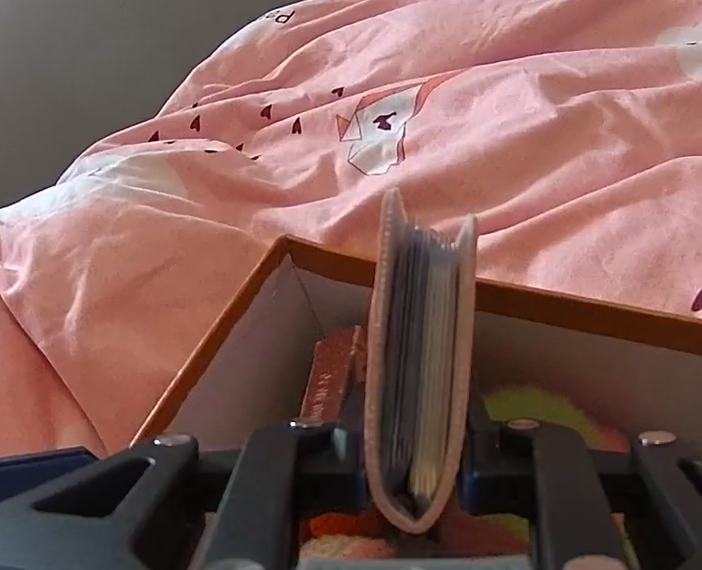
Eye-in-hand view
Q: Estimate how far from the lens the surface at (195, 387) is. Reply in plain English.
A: 0.206 m.
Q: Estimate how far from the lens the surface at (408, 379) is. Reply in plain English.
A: 0.112 m.
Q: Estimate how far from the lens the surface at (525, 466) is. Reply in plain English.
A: 0.095 m.
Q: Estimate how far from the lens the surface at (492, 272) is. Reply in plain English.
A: 0.313 m.
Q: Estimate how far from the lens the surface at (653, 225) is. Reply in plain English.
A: 0.292 m.
